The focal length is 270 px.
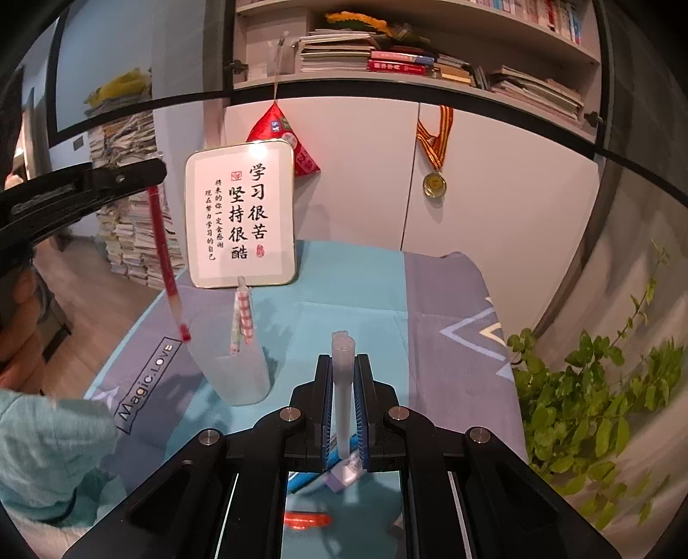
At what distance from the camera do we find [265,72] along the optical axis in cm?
53.3

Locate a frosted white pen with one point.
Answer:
(343, 409)

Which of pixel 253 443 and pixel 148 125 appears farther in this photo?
pixel 148 125

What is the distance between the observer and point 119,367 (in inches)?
10.90

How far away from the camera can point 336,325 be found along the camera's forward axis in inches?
14.61

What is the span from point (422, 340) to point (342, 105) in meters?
0.54

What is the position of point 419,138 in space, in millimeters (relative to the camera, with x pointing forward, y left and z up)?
(506, -174, 350)

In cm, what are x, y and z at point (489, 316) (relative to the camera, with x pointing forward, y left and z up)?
(38.7, -24.1, -3.7)

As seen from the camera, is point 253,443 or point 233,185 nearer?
point 253,443

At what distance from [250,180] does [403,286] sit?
1.021 ft

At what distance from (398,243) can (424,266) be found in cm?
23.2

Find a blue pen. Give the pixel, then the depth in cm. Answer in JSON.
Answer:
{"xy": [301, 482], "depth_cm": 19.9}

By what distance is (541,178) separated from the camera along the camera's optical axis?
477 millimetres

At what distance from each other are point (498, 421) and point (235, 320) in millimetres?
320

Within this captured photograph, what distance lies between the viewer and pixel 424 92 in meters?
0.46

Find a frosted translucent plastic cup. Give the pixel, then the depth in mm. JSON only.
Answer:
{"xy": [241, 379], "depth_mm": 237}

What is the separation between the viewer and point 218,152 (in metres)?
0.36

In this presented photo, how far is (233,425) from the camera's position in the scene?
24.8cm

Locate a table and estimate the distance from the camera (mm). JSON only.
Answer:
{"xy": [344, 280], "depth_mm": 453}

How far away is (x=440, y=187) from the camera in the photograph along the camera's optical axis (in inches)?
22.16

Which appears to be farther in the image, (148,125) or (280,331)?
(148,125)
